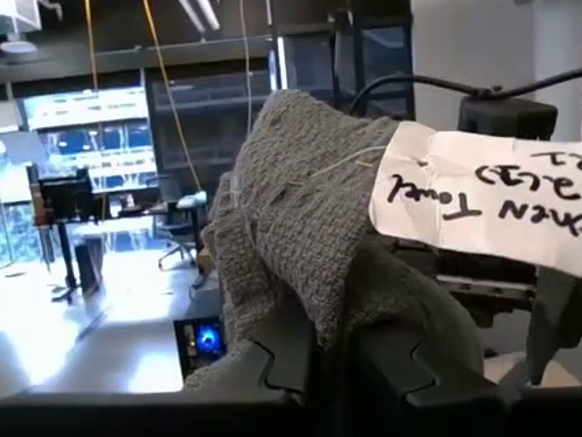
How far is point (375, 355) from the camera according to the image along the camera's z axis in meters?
0.069

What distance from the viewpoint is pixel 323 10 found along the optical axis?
14.290ft

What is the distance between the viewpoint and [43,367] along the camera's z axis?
2819 mm

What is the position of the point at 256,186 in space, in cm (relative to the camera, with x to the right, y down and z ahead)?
(-0.8, -0.7, 10.6)

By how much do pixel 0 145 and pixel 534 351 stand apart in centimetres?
530.7

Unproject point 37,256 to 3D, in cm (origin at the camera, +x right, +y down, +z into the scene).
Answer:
(-266.1, 40.3, 453.9)

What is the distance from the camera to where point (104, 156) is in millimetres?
4518

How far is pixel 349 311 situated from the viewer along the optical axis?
0.283 feet

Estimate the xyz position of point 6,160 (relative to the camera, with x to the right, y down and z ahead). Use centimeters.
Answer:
(-294.8, -59.4, 448.0)

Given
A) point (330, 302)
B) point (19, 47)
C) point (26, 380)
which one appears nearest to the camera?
point (330, 302)

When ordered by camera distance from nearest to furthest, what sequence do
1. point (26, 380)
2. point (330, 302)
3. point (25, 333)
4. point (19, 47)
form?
1. point (330, 302)
2. point (26, 380)
3. point (25, 333)
4. point (19, 47)

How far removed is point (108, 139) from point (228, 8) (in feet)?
5.794

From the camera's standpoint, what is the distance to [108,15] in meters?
4.388

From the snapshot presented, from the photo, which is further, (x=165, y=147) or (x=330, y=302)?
(x=165, y=147)

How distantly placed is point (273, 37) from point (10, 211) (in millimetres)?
3232

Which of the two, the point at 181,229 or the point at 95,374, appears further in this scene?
the point at 181,229

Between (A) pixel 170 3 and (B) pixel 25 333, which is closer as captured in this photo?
(B) pixel 25 333

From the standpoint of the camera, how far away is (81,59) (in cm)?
444.6

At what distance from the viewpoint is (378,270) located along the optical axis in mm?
96

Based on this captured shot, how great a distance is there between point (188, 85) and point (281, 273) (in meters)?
4.713

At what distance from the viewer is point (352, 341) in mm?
79

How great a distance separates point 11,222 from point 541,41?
5491 mm

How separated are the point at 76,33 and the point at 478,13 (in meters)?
3.936
